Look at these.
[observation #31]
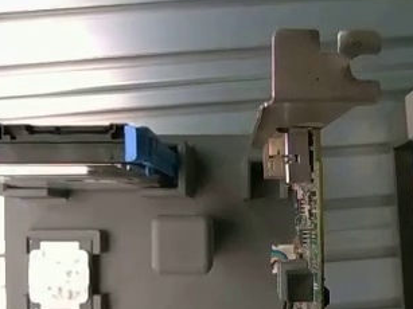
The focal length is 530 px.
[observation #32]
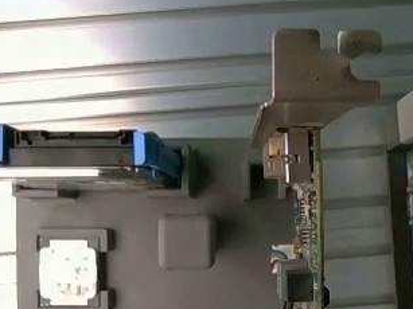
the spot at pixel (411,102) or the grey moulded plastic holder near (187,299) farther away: the grey moulded plastic holder near (187,299)
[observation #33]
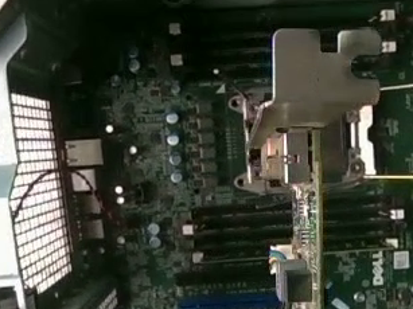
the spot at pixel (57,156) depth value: 0.357 m
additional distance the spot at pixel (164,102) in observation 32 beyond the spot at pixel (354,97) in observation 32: 0.315 m
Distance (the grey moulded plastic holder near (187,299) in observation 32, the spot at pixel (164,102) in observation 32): 0.157 m
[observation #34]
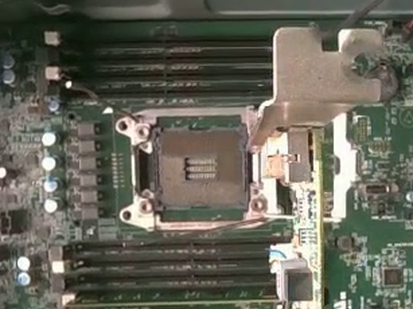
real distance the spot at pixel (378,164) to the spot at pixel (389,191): 0.019 m
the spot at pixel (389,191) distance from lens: 0.320 m
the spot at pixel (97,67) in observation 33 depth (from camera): 0.390 m
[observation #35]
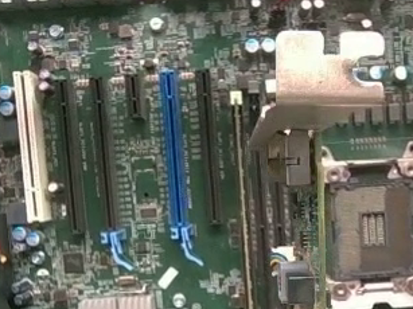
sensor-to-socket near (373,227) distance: 0.310 m
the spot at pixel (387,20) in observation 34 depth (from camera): 0.331 m
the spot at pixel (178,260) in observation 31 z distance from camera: 0.256 m
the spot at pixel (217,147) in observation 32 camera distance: 0.423 m
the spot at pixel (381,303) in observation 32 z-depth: 0.399 m
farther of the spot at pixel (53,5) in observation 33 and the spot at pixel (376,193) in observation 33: the spot at pixel (376,193) in observation 33
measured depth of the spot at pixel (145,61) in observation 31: 0.421 m
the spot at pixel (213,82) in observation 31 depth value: 0.414 m
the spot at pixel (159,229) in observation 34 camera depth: 0.337 m
